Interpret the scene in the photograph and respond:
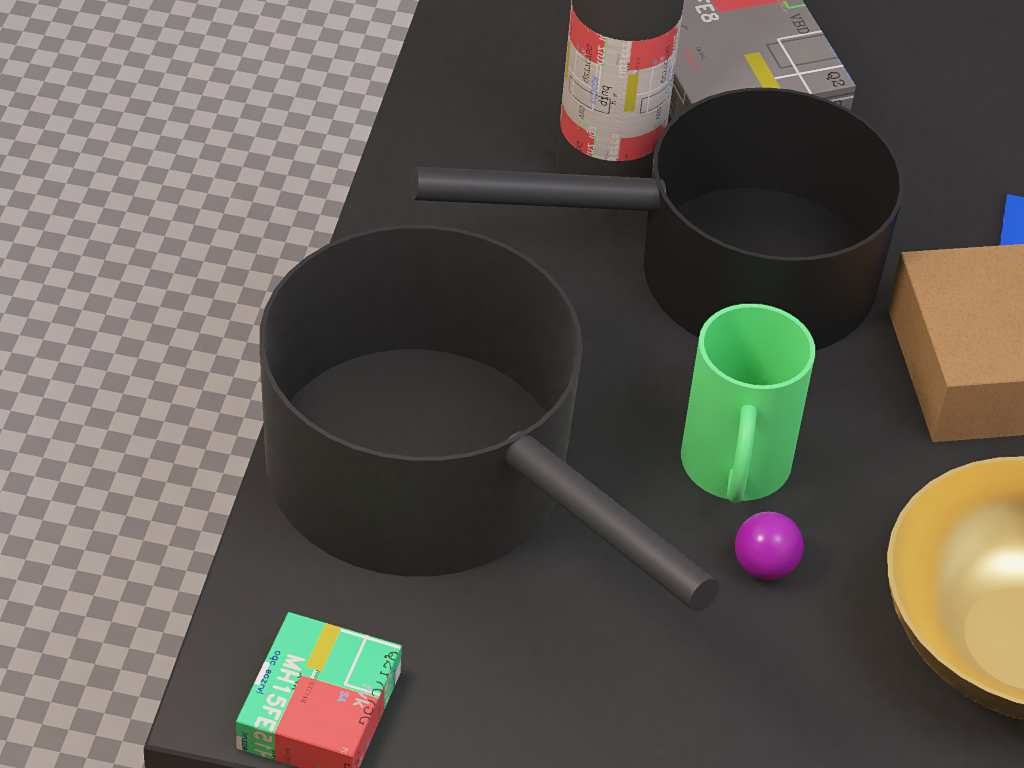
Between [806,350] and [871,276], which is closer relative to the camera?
[806,350]

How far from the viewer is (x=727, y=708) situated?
5.286 ft

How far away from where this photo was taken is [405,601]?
5.419 ft

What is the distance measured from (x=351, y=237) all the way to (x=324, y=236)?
1.18 m

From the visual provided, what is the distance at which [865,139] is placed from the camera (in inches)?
72.43

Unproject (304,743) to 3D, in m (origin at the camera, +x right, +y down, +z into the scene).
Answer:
(-0.120, 0.208, 1.544)

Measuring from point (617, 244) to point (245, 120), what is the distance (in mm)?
1196

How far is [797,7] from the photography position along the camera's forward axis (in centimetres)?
199.8

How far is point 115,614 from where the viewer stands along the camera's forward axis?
2519 millimetres

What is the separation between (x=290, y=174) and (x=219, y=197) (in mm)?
86

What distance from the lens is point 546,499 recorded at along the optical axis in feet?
5.51

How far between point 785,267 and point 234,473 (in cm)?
102.3

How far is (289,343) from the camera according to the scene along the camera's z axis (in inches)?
67.48

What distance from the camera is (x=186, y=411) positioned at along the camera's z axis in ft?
8.85

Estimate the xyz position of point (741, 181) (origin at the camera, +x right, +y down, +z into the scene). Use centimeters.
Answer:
(16.5, -14.5, 191.0)

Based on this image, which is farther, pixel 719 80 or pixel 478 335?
pixel 719 80

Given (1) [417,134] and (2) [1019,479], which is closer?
(2) [1019,479]

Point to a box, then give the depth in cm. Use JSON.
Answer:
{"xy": [318, 695], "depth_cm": 156.5}
